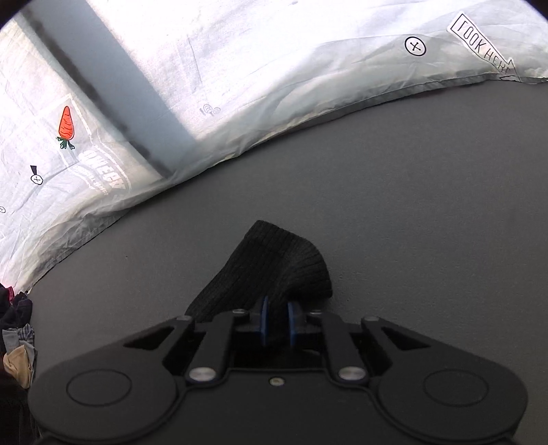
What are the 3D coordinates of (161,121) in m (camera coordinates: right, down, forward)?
(-0.134, -0.133, 0.246)

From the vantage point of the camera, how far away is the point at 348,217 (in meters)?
0.195

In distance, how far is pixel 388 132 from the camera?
226mm

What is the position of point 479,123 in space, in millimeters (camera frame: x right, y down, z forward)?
(210, -122, 188)

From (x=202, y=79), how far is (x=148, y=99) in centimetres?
6.3

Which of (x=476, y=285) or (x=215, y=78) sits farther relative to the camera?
(x=215, y=78)

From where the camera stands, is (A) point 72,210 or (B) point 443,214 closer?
(B) point 443,214

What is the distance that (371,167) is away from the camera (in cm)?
21.2

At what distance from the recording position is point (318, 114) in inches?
10.34

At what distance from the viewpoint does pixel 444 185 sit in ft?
0.574

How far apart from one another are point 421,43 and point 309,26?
0.488ft

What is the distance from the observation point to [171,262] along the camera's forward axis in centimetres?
24.7

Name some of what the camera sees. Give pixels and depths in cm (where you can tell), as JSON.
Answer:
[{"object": "orange carrot", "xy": [66, 126]}, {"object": "crinkled white sheet", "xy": [308, 79], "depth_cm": 24.7}, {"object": "dark charcoal ribbed knit garment", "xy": [274, 270]}]

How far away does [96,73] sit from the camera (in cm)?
17.4

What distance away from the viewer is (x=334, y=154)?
0.776 feet

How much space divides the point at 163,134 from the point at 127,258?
0.527ft

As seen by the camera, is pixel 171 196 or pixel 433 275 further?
pixel 171 196

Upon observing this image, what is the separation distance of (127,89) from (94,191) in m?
0.203
